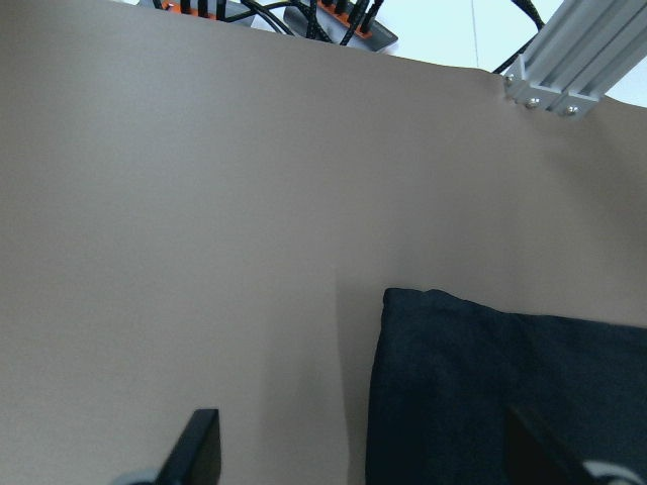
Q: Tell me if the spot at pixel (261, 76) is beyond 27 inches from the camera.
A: no
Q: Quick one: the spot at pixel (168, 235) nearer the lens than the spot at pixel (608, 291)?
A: yes
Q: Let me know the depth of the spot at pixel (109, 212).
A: roughly 10.6 inches
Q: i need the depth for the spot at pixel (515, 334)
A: roughly 11.3 inches
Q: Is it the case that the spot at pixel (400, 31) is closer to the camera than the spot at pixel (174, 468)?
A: no
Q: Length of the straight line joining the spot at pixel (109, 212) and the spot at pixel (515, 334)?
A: roughly 9.9 inches
